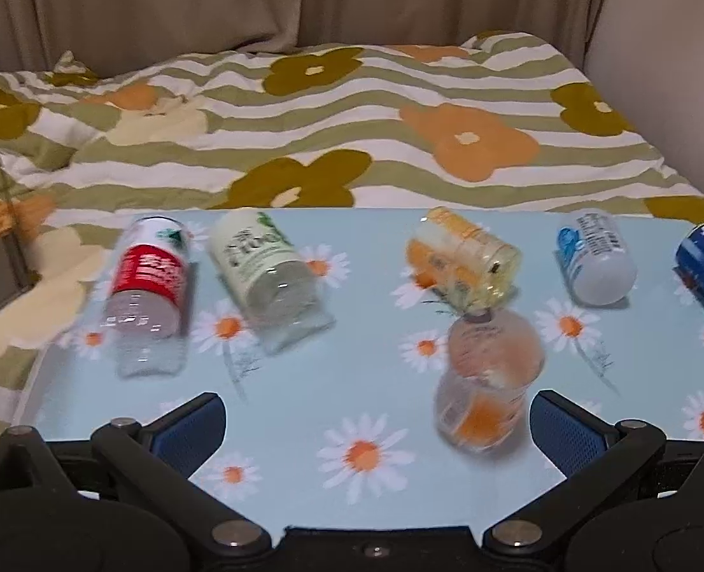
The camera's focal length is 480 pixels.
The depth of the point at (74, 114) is 35.8 inches.
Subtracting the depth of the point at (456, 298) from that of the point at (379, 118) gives 20.0 inches.
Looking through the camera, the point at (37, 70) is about 49.8 inches away.
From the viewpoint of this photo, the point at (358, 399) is 13.1 inches away.
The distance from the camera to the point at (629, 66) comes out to 42.5 inches.
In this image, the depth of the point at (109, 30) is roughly 49.5 inches.
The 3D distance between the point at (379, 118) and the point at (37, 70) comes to 50.8 inches.
